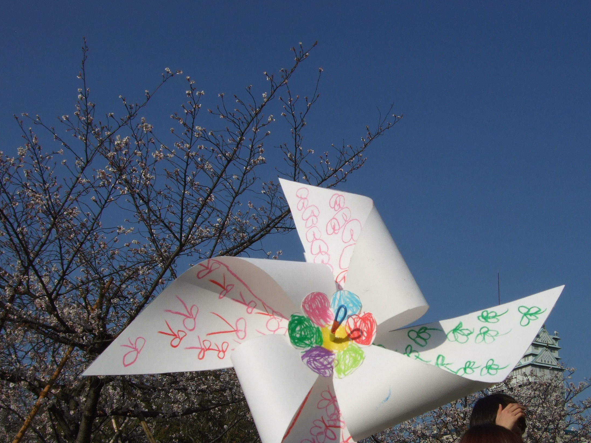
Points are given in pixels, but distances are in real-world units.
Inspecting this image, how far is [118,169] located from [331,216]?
309cm

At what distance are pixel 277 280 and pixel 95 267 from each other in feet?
12.1

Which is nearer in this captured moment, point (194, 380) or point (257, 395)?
point (257, 395)

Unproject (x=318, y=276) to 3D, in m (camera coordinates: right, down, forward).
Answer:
(0.16, 0.37, 4.77)

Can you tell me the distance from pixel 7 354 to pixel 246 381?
14.4ft

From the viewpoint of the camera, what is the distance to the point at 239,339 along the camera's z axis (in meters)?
4.62

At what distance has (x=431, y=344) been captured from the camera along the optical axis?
4.60 meters

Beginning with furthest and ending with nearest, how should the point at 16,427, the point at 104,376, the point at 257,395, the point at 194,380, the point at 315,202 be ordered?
1. the point at 16,427
2. the point at 194,380
3. the point at 104,376
4. the point at 315,202
5. the point at 257,395

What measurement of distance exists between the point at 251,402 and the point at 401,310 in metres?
1.14

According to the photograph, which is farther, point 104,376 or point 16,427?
point 16,427

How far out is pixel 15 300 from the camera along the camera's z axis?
7478 millimetres

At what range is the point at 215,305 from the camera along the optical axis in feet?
15.2

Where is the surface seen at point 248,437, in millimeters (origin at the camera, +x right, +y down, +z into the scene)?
(-680, 3121, 10132)

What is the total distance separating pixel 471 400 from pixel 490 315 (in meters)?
11.2

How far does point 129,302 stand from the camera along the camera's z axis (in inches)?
309

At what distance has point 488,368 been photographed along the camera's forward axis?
13.8 ft

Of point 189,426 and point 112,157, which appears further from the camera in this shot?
point 189,426

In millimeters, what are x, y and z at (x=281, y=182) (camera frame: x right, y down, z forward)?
(-104, -297, 5504)

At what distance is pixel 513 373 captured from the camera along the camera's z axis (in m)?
17.2

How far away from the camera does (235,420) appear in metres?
8.45

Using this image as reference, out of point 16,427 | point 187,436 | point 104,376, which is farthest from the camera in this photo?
point 187,436

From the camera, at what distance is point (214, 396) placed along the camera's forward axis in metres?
8.53

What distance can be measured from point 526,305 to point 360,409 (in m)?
1.27
